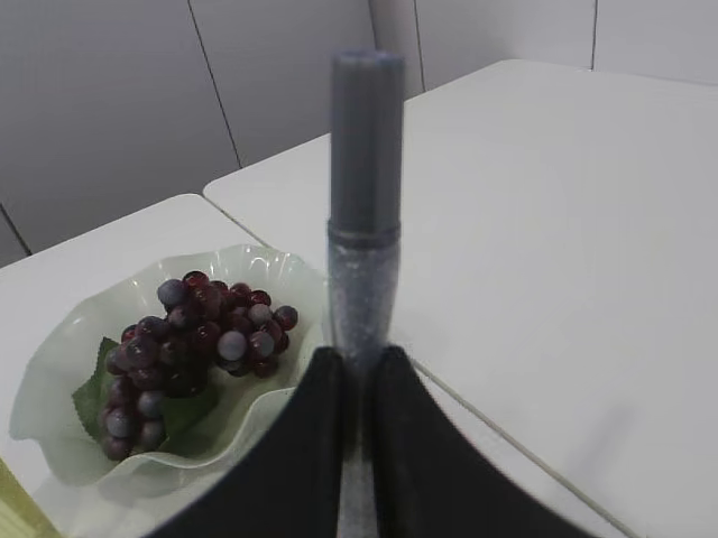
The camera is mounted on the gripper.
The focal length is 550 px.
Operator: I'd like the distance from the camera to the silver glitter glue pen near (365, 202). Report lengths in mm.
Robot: Its depth is about 94 millimeters.
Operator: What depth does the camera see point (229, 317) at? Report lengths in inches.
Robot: Somewhere near 15.3 inches.
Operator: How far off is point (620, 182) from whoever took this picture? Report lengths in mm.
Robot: Its depth is about 565 millimeters.
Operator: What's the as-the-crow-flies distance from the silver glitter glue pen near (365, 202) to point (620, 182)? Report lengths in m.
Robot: Approximately 0.542 meters.
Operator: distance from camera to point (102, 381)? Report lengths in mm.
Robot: Somewhere near 385 millimeters.
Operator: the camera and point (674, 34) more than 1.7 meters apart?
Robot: No
